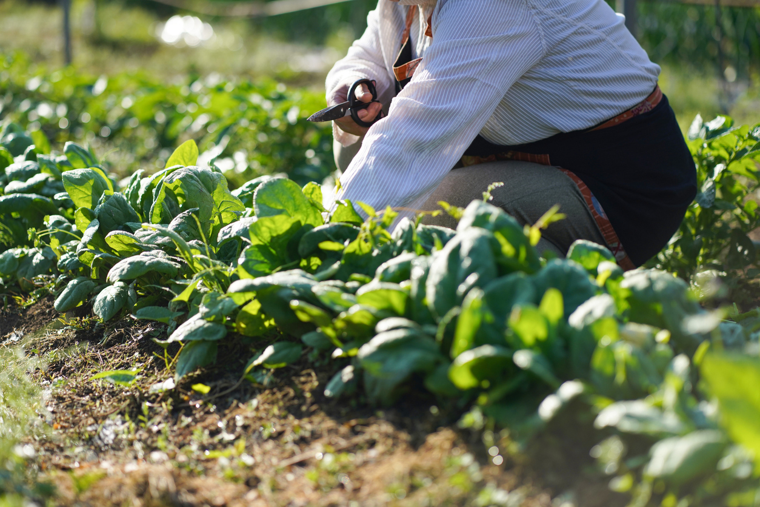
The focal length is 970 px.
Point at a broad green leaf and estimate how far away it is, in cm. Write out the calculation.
Pixel: (197, 197)
Endpoints: (154, 192), (245, 207)
Span in the image = √((245 - 154)² + (207 - 192)²) = 92 px
Actual span ≈ 17.5 cm
Depth = focal length × actual span / span in the image = 970 × 17.5 / 92 = 184.5 cm
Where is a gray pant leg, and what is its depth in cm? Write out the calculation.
Pixel: (521, 199)
Endpoints: (442, 181), (593, 218)
Span in the image = √((593 - 442)² + (218 - 181)²) = 155 px
Actual span ≈ 32.1 cm
Depth = focal length × actual span / span in the image = 970 × 32.1 / 155 = 200.9 cm
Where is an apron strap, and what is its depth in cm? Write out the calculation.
Pixel: (406, 51)
Endpoints: (397, 93), (418, 8)
Span in the image = √((418 - 397)² + (93 - 8)²) = 88 px
Actual span ≈ 19.0 cm
Depth = focal length × actual span / span in the image = 970 × 19.0 / 88 = 209.4 cm
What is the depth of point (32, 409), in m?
1.643
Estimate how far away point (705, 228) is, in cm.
226.2
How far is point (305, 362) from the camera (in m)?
1.596
